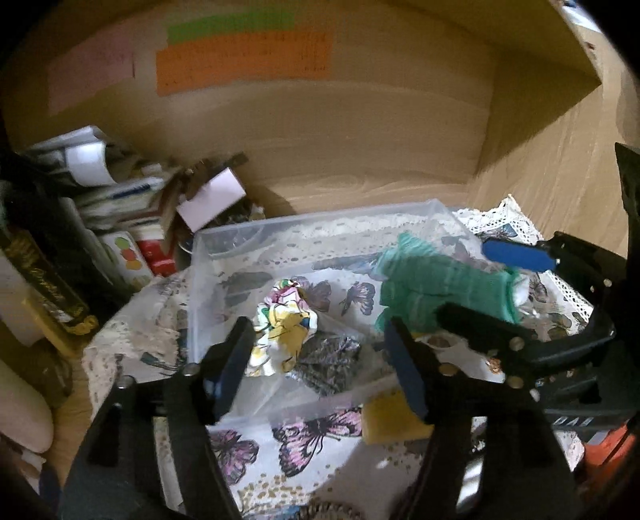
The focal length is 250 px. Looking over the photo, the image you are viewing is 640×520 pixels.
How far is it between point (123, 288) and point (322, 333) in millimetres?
218

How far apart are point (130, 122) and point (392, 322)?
1.084 ft

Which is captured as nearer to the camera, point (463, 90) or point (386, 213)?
point (386, 213)

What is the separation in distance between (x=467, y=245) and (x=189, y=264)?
29.6cm

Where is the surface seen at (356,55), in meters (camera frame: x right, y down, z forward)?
(0.045, -0.248, 0.222)

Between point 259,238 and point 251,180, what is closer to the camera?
point 259,238

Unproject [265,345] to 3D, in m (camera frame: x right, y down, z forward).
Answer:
(-0.035, 0.055, 0.147)

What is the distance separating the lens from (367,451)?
13.4 cm

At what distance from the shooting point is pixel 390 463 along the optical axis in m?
0.126

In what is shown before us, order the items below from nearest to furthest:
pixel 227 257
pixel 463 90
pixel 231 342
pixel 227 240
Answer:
pixel 231 342
pixel 227 240
pixel 227 257
pixel 463 90

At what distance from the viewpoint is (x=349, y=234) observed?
30.6 centimetres

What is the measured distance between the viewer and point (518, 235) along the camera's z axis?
31.5cm

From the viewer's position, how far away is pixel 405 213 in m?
0.256

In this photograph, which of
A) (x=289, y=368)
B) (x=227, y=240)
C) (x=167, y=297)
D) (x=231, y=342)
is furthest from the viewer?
(x=227, y=240)

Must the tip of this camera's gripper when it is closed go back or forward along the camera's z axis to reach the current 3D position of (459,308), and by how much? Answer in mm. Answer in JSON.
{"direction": "back", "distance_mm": 23}

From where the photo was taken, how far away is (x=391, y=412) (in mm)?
137

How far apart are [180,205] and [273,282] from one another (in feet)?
0.420

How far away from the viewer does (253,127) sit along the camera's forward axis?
0.257 m

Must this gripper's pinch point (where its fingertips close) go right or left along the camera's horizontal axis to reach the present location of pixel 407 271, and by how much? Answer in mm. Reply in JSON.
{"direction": "right", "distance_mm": 64}

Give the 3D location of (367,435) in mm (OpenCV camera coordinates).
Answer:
(33, 122, 136)

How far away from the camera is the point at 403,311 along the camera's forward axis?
0.567ft

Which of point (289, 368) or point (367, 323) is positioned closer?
point (289, 368)

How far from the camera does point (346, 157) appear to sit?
31.9cm

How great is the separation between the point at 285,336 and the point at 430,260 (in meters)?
0.110

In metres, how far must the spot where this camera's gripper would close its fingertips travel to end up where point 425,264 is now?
0.086

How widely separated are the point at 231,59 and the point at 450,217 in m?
0.296

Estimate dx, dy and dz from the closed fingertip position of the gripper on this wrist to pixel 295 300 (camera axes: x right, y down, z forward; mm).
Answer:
(-16, -8, 28)
